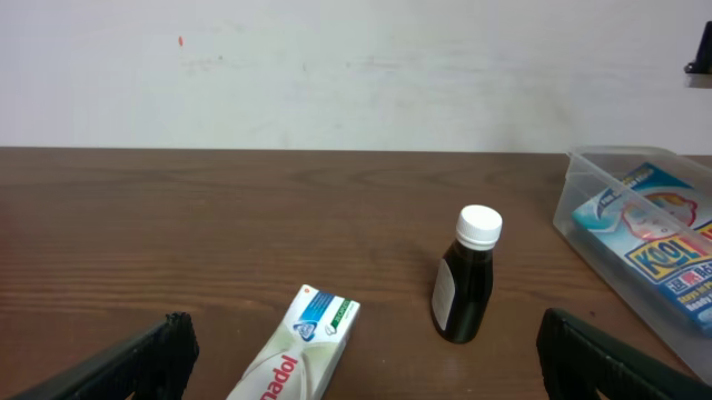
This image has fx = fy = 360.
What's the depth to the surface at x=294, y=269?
36.5 cm.
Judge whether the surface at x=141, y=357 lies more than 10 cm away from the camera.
No.
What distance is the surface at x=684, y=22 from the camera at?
54.6 cm.
